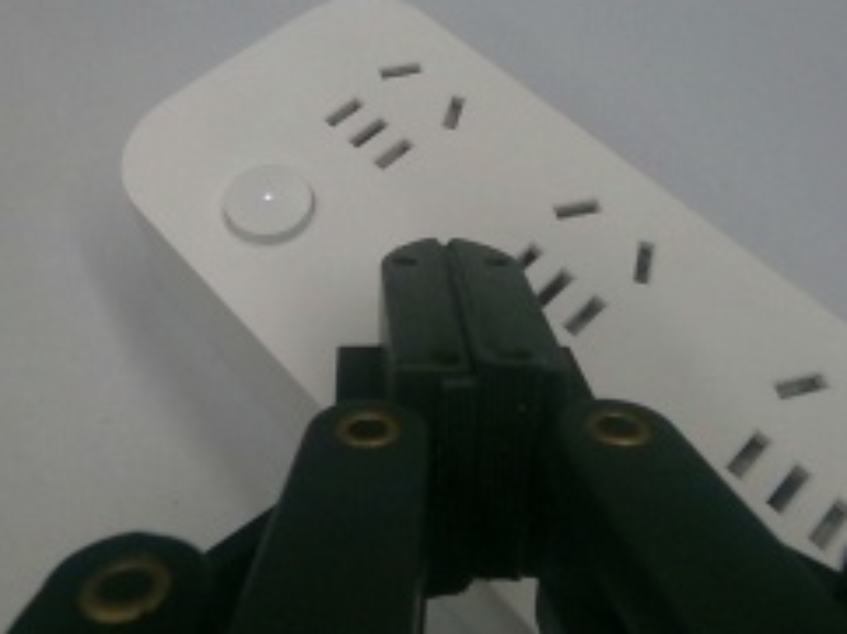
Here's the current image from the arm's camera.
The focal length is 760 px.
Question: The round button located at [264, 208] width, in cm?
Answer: around 1.5 centimeters

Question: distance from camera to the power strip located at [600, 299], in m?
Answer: around 0.117 meters

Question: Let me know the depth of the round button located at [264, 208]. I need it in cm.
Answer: around 12.4 centimeters

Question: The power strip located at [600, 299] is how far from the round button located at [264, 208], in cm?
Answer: around 5.5 centimeters

